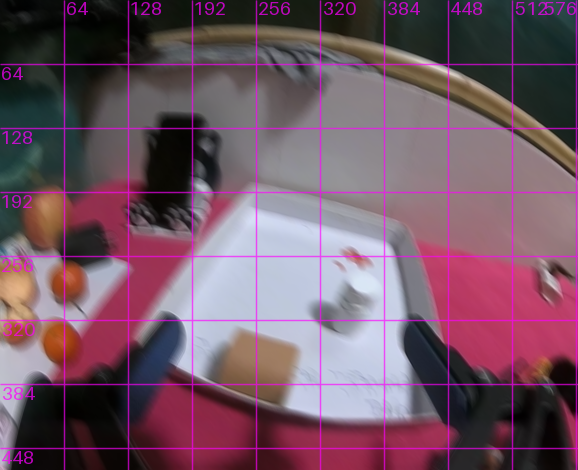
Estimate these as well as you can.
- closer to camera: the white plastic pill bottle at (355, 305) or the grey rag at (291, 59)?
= white plastic pill bottle
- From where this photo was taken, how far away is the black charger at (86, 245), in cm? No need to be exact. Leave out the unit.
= 24
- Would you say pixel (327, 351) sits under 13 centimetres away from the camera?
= No
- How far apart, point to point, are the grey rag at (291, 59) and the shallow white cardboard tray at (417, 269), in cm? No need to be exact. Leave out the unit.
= 33
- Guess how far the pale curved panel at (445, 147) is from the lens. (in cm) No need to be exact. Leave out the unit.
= 35
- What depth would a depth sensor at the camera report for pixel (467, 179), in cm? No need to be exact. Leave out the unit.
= 36
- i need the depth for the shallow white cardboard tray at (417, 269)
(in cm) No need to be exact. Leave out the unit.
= 31
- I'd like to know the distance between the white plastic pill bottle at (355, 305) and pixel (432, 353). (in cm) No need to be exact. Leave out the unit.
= 15
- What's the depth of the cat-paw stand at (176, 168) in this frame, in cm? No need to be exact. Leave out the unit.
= 33
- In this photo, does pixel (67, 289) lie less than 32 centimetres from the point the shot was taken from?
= Yes
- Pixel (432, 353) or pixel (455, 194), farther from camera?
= pixel (455, 194)
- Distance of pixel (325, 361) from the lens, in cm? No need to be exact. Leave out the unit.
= 22
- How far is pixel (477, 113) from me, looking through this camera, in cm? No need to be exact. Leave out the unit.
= 33
